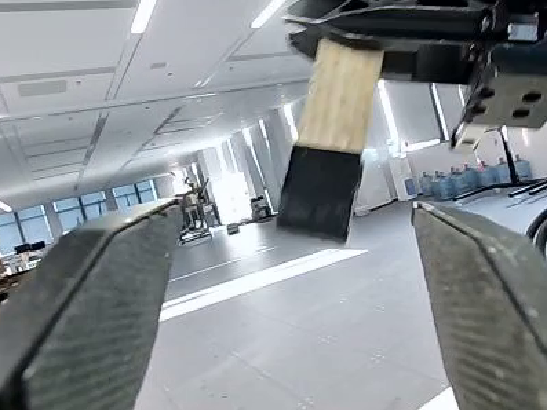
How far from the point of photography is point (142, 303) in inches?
3.22

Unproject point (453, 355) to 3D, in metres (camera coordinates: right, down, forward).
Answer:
(0.033, 0.028, 0.075)

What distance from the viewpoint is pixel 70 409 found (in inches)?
2.34

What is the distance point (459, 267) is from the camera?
0.07 m

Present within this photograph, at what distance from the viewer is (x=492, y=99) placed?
15.4 cm

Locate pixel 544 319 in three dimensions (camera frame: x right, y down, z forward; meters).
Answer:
(0.035, 0.015, 0.052)

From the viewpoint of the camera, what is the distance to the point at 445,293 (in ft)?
0.25

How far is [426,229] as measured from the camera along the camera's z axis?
0.09 m

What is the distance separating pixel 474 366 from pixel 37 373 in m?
0.06

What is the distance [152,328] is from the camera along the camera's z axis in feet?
0.30

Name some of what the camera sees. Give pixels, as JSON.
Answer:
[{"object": "black end cap", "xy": [323, 193]}]

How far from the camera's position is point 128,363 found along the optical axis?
77 mm
